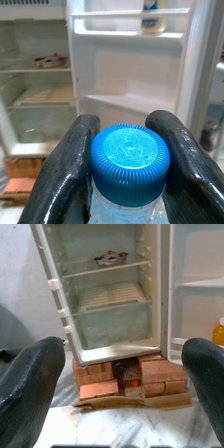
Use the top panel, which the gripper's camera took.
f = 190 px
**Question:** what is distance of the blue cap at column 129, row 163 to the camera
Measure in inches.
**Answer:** Around 2.5 inches

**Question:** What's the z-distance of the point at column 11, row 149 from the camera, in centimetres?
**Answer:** Around 93.9 centimetres

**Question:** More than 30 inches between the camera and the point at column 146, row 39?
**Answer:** No

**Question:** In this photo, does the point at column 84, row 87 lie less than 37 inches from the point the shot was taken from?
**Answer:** Yes

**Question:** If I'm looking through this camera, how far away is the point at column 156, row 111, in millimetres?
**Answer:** Around 93 millimetres

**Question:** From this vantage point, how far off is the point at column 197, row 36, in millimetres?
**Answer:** Around 380 millimetres

